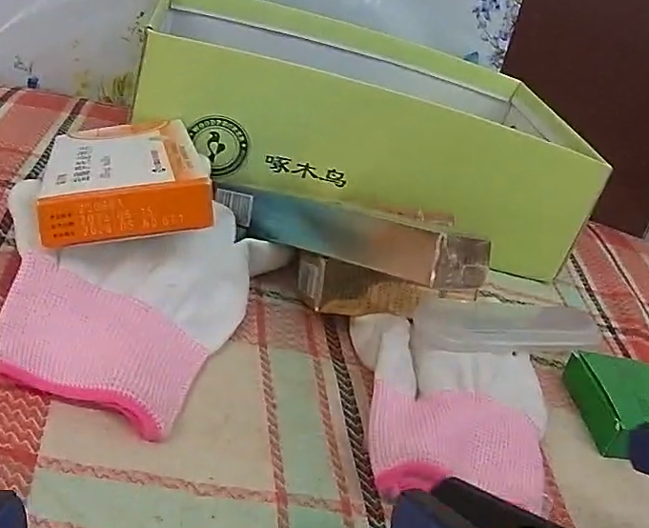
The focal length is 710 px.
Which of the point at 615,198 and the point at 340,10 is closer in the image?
the point at 340,10

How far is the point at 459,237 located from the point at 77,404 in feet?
0.508

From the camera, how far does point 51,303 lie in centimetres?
24.2

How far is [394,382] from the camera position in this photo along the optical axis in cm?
27.2

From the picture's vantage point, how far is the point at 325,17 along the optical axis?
0.490 meters

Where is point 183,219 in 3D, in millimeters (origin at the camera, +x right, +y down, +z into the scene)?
(-52, -17, 261)

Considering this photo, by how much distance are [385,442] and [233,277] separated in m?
0.097

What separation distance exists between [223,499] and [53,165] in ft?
0.535

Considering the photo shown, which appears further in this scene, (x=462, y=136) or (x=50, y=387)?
(x=462, y=136)

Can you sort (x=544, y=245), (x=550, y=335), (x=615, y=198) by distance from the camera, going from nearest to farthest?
1. (x=550, y=335)
2. (x=544, y=245)
3. (x=615, y=198)

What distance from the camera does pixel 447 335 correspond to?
0.294m

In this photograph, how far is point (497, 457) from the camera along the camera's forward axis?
247mm

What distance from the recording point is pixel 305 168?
0.383m

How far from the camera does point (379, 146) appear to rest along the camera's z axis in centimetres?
38.0

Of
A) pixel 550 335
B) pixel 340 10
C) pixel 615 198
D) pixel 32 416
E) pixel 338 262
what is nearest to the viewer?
pixel 32 416

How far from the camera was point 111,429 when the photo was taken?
0.224m

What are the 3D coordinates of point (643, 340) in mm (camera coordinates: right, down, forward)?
(212, 46, 432)

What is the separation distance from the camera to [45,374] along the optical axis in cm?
22.4

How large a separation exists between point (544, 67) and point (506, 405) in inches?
14.07

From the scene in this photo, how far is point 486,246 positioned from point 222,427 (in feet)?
0.422

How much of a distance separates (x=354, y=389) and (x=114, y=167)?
0.134 metres

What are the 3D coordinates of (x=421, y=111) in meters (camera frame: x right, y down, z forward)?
(0.053, -0.081, 0.372)

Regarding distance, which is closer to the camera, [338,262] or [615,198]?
[338,262]
